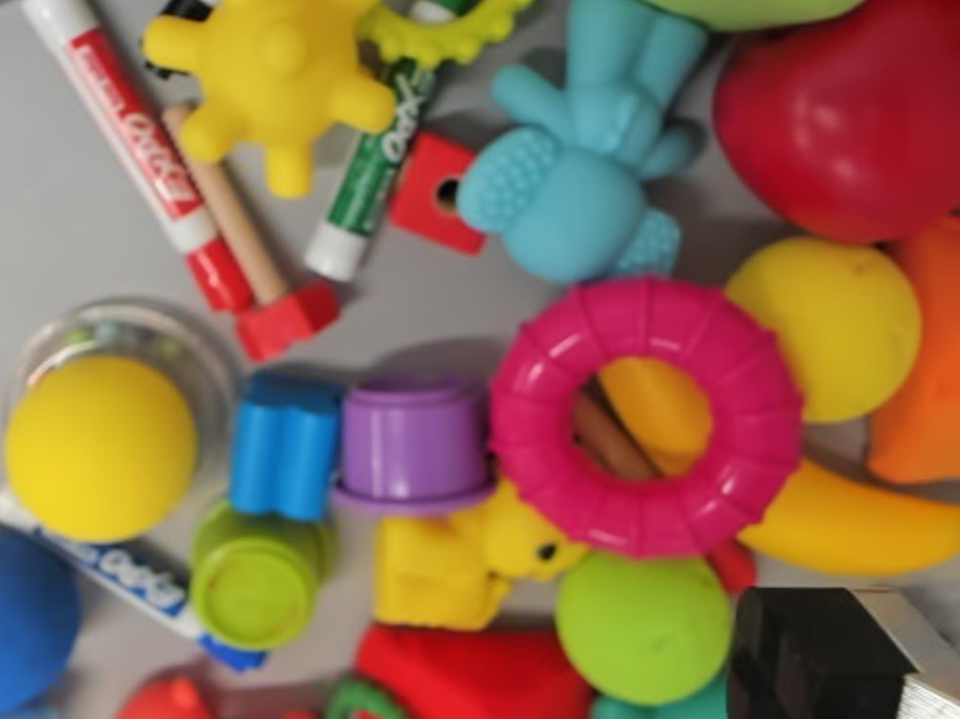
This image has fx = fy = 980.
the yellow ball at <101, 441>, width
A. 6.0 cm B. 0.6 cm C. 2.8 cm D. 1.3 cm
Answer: A
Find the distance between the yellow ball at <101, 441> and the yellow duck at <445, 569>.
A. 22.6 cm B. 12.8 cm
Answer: B
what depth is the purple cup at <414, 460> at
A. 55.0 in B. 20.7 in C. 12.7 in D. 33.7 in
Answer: C
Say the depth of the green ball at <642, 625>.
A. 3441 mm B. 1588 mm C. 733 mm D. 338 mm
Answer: D
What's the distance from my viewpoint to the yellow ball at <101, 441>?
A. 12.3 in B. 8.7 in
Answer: A
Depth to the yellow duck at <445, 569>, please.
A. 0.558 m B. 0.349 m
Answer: B
